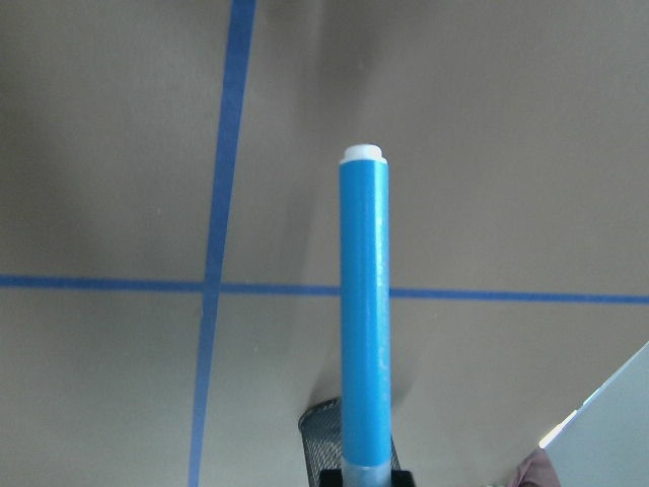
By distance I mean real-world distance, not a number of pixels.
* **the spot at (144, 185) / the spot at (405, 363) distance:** 267 mm
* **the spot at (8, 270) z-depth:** 263 mm
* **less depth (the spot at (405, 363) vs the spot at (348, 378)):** the spot at (348, 378)
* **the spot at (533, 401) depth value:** 502 mm
